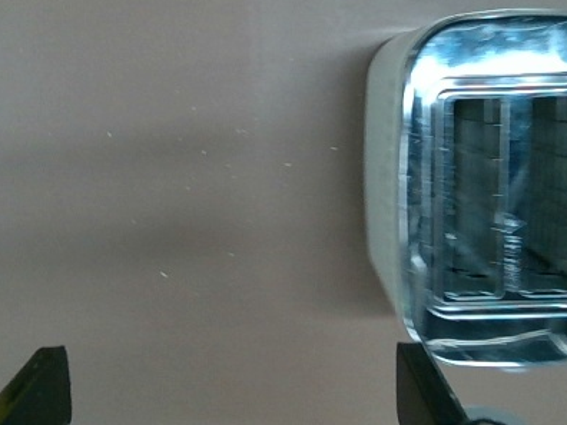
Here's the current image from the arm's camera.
To get my fingers lined up with the toaster, which way and how far do I move sideways?
Answer:
176 millimeters right
Depth estimate for the toaster, please.
Answer:
377 millimeters
